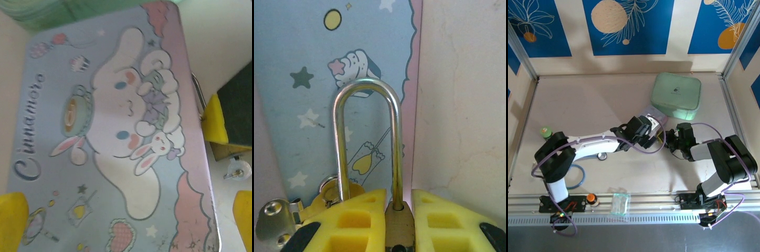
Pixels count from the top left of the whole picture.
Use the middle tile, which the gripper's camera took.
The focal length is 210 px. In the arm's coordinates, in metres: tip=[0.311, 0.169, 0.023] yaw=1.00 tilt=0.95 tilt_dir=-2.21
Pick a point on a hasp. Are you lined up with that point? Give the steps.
Hasp: pixel (275, 218)
Spot straight below the gripper: (427, 185)
Offset right in the picture ≈ -0.013 m
Offset up in the picture ≈ 0.007 m, ignoring height (the point only appears below the landing spot because of the viewpoint)
Picture right, in the arm's axes = (cos(yaw), sin(yaw)) = (cos(1.00), sin(1.00)) = (0.540, 0.841)
Picture up, in the arm's axes = (-sin(yaw), cos(yaw)) = (-0.841, 0.540)
Move = offset right × picture right + offset up × picture up = -0.013 × (0.540, 0.841) + 0.007 × (-0.841, 0.540) = (-0.013, -0.007) m
Goal = tip + move = (0.311, 0.169) + (-0.013, -0.007) = (0.298, 0.162) m
Length of the move = √((-0.013)² + (-0.007)²) = 0.015 m
Lined up (within 0.02 m)? 0.015 < 0.02, so yes
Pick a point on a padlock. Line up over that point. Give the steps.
Padlock: pixel (398, 228)
Spot straight below the gripper: (427, 185)
Offset right in the picture ≈ 0.017 m, ignoring height (the point only appears left of the landing spot because of the viewpoint)
Offset up in the picture ≈ 0.007 m, ignoring height (the point only appears below the landing spot because of the viewpoint)
Picture right, in the arm's axes = (cos(yaw), sin(yaw)) = (cos(1.00), sin(1.00)) = (0.540, 0.841)
Picture up, in the arm's axes = (-sin(yaw), cos(yaw)) = (-0.841, 0.540)
Move = offset right × picture right + offset up × picture up = 0.017 × (0.540, 0.841) + 0.007 × (-0.841, 0.540) = (0.003, 0.018) m
Goal = tip + move = (0.311, 0.169) + (0.003, 0.018) = (0.314, 0.187) m
Length of the move = √(0.003² + 0.018²) = 0.018 m
Already lined up (within 0.02 m)? 0.018 < 0.02, so yes
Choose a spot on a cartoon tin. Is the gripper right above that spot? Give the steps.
Cartoon tin: pixel (293, 63)
Spot straight below the gripper: (427, 185)
Offset right in the picture ≈ -0.013 m
Offset up in the picture ≈ 0.061 m
Picture right, in the arm's axes = (cos(yaw), sin(yaw)) = (cos(1.00), sin(1.00)) = (0.540, 0.841)
Picture up, in the arm's axes = (-sin(yaw), cos(yaw)) = (-0.841, 0.540)
Move = offset right × picture right + offset up × picture up = -0.013 × (0.540, 0.841) + 0.061 × (-0.841, 0.540) = (-0.058, 0.022) m
Goal = tip + move = (0.311, 0.169) + (-0.058, 0.022) = (0.253, 0.191) m
Length of the move = √((-0.058)² + 0.022²) = 0.062 m
Lined up (within 0.02 m)? 0.062 ≥ 0.02, so no
